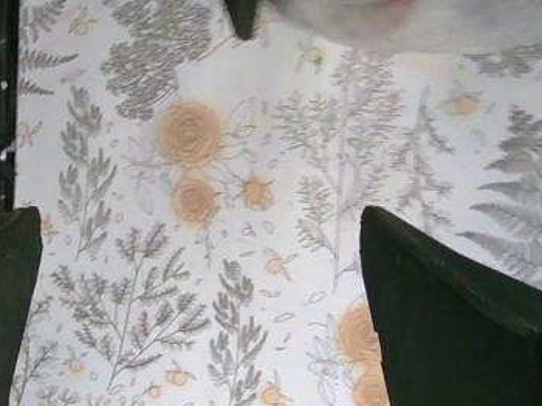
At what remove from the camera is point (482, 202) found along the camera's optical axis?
1.254ft

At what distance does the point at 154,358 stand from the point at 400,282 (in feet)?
1.012

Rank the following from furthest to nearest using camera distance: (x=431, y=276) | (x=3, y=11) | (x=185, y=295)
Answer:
(x=185, y=295) > (x=3, y=11) > (x=431, y=276)

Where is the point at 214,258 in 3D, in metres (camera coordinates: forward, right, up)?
(0.386, -0.036, -0.034)

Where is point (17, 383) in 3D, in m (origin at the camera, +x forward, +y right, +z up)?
(0.406, -0.171, -0.122)

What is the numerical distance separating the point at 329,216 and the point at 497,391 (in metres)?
0.296

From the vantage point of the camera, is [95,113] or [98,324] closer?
[95,113]

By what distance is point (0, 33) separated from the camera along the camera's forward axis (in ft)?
1.148

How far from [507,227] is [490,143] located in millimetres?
53

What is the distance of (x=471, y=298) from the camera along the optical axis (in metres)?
0.095

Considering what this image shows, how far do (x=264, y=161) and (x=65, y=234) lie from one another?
134mm

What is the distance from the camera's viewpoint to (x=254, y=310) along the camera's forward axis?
15.60 inches

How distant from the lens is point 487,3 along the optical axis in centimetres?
12.1

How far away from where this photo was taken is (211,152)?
1.211 feet

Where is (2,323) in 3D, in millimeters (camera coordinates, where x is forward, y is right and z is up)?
(120, -54, -24)

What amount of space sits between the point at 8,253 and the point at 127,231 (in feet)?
0.855

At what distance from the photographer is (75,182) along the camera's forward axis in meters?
0.371

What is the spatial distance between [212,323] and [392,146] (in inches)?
6.22

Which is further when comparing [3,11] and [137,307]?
[137,307]

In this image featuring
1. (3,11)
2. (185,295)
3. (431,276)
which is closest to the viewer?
(431,276)

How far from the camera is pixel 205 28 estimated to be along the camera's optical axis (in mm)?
350

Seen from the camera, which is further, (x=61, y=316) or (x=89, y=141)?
(x=61, y=316)

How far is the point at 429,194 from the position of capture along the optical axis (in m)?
0.380
